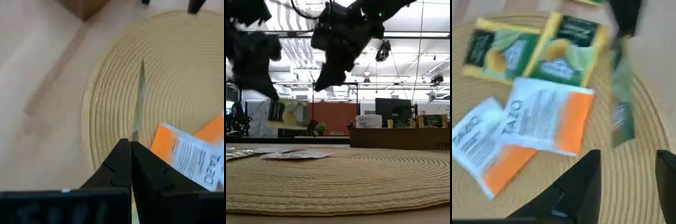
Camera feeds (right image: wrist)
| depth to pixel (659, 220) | 196 millimeters. |
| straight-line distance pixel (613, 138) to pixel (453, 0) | 254 millimeters. |
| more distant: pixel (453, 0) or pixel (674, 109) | Pixel (453, 0). |
